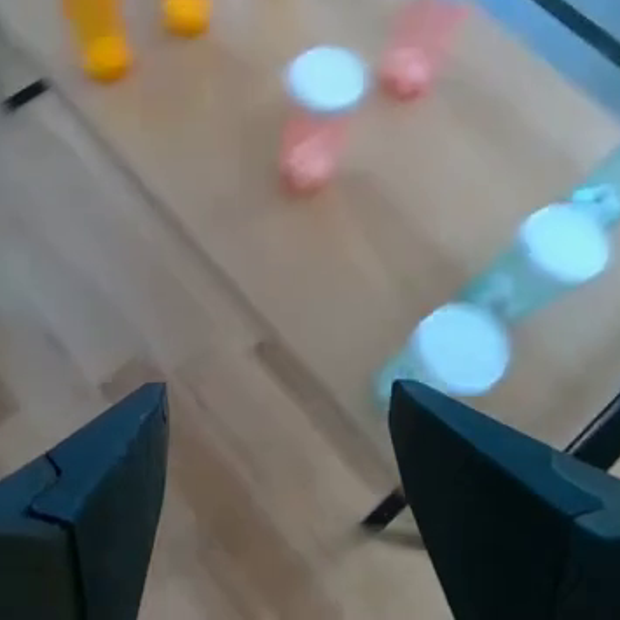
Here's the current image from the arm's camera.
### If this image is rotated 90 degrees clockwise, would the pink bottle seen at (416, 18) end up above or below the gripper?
below

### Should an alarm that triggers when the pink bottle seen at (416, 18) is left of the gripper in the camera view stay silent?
yes

